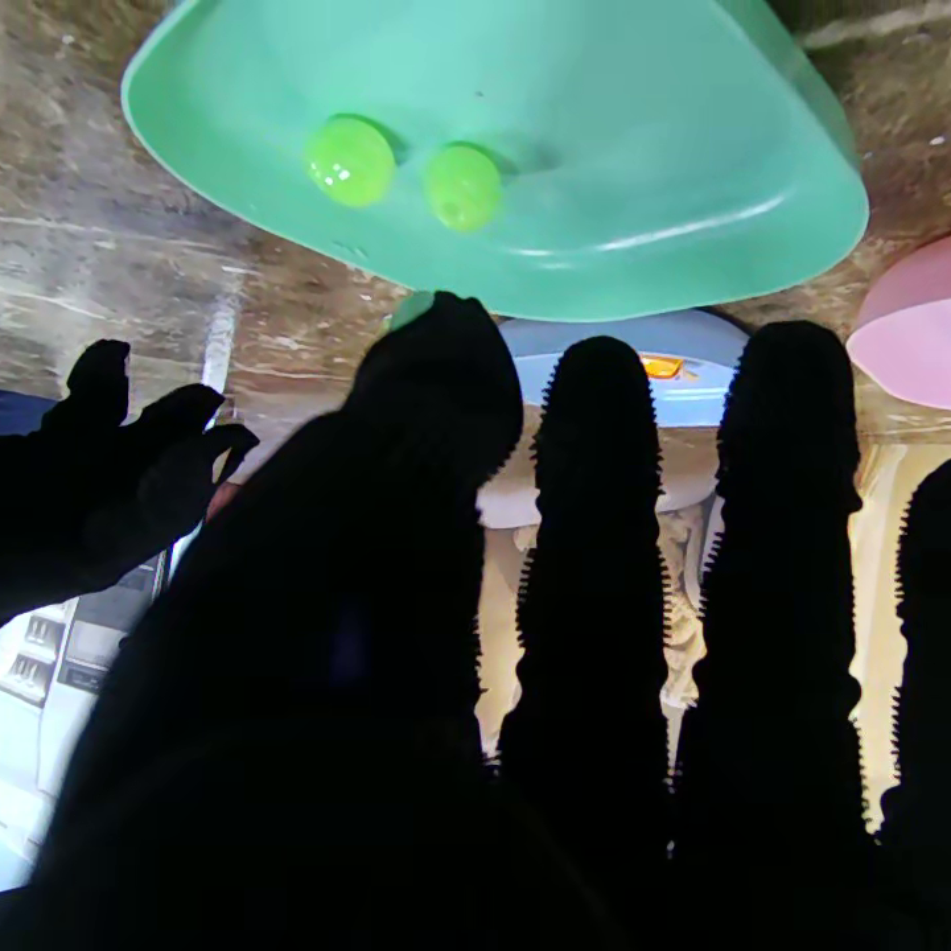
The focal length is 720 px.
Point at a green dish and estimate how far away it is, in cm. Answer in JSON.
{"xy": [621, 171], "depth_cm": 17.6}
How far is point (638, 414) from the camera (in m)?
0.114
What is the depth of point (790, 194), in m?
0.159
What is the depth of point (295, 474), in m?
0.073
